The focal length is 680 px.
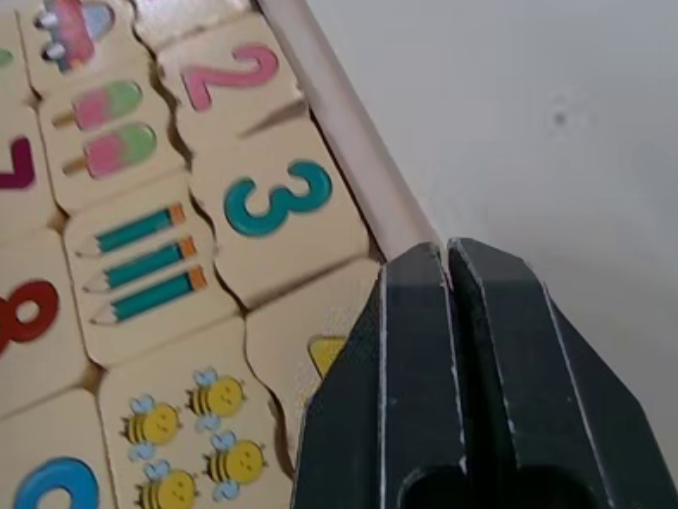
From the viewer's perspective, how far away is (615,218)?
0.122m

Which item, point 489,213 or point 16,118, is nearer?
point 489,213

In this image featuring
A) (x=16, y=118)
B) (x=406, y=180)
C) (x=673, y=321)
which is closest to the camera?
(x=673, y=321)

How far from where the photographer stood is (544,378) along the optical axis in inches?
2.58

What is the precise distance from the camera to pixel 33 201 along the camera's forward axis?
5.60 inches

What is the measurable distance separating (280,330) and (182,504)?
1.24 inches

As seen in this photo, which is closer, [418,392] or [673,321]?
[418,392]

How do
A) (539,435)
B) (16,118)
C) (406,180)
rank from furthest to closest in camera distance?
(16,118) > (406,180) > (539,435)

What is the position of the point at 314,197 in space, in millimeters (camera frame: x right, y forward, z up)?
(-5, 131, 11)

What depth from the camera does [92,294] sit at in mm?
129

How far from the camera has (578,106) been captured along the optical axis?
13.5 centimetres

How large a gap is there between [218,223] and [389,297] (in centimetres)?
6.1

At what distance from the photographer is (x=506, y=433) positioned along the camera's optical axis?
0.199 feet

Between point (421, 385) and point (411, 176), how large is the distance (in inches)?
2.86

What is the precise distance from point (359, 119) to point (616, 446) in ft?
0.309

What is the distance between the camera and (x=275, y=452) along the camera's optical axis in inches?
4.32

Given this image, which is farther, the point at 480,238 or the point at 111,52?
the point at 111,52

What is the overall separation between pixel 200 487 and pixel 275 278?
37mm

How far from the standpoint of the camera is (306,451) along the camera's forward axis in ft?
0.207

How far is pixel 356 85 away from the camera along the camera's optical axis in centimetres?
14.6

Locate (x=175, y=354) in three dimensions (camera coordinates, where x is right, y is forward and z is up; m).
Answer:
(-0.028, 0.120, -0.017)

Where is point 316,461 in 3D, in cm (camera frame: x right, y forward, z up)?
(-0.2, 6.2, -1.9)

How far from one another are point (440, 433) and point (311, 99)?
0.322ft
